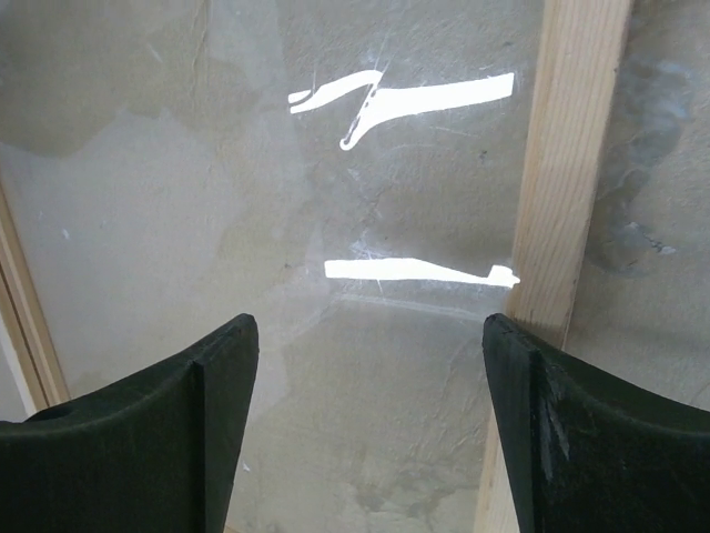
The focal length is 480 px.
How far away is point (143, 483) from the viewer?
77mm

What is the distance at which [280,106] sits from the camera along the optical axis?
17.5 cm

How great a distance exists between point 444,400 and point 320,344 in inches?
2.28

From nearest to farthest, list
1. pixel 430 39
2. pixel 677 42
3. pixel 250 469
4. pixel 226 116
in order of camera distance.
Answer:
pixel 677 42, pixel 430 39, pixel 226 116, pixel 250 469

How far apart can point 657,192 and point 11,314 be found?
36.4 centimetres

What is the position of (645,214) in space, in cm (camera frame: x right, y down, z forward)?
(8.1, -1.4, 13.0)

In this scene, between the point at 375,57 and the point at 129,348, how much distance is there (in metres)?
0.224

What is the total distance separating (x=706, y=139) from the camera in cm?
11.7

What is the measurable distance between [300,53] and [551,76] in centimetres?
8.6

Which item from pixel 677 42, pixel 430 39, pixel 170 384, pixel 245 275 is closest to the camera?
pixel 170 384

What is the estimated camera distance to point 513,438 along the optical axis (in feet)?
0.389

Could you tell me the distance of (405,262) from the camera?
0.570 feet

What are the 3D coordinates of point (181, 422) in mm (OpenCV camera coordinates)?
(-33, 29, 91)

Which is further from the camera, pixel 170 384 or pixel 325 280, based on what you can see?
pixel 325 280

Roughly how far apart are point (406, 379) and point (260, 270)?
0.078 meters

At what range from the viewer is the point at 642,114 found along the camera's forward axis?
0.400ft

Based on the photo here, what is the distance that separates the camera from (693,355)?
13.6 centimetres

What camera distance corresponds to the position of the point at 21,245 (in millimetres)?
304

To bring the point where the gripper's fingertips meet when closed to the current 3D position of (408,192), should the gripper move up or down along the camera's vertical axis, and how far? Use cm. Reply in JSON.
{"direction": "up", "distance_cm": 4.3}

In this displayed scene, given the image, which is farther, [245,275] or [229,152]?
[245,275]

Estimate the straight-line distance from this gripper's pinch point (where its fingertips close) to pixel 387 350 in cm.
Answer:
4.7

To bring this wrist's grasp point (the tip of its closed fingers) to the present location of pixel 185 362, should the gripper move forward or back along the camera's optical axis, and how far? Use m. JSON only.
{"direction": "back", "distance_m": 0.046}

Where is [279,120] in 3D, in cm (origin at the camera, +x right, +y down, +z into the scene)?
(-2.8, -5.3, 17.8)

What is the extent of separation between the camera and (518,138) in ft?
0.457

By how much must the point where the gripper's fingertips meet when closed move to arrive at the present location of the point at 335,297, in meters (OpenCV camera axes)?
(-0.013, -0.005, 0.046)
